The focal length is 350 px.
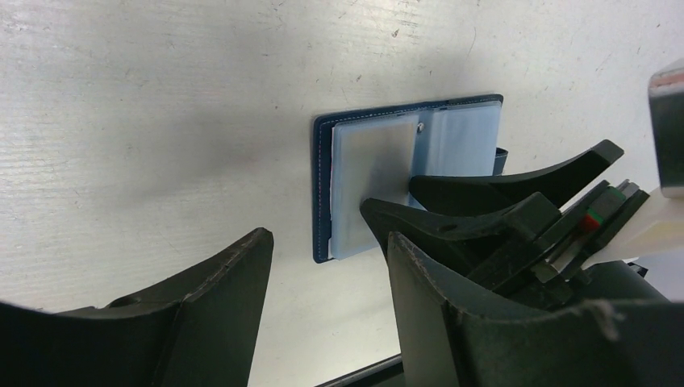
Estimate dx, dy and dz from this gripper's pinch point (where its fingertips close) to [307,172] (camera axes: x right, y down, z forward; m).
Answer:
(-0.015, -0.033, 0.065)

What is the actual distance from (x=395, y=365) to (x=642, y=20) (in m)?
0.408

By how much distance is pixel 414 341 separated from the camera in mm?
94

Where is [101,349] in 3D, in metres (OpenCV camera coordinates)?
(-0.034, 0.021, 0.049)

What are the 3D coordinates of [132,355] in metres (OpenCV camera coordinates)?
(-0.032, 0.024, 0.053)

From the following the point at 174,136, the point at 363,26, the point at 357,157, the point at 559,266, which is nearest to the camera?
the point at 559,266

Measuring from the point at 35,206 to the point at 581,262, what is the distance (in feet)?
0.758

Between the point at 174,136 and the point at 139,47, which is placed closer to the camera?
the point at 139,47

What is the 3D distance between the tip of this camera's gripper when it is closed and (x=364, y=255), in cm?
12.5

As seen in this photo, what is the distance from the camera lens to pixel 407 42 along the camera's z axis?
8.25 inches

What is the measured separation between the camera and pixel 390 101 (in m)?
0.221

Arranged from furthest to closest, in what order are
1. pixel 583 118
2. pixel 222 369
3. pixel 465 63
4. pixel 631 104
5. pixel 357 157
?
pixel 631 104
pixel 583 118
pixel 465 63
pixel 357 157
pixel 222 369

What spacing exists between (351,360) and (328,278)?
10.9cm

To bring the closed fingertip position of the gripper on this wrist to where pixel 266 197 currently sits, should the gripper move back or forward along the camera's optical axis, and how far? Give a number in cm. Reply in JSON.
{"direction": "forward", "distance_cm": 5.8}

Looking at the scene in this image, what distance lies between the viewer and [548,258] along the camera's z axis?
13.5 cm

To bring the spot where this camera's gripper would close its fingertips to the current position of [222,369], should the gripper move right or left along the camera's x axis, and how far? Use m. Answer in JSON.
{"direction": "left", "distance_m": 0.026}

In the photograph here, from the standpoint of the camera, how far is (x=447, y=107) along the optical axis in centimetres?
24.2

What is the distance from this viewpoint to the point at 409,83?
22.3 centimetres

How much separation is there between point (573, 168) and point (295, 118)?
0.144 m

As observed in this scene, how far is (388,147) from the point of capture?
22.9 centimetres

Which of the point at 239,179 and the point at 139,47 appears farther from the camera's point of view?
the point at 239,179

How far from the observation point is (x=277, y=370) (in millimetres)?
276

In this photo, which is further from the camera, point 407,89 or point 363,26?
point 407,89

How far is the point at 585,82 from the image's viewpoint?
317mm

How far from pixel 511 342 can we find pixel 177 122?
0.549ft

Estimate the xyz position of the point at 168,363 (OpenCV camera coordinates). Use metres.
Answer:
(-0.031, 0.030, 0.063)

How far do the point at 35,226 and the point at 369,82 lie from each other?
183mm
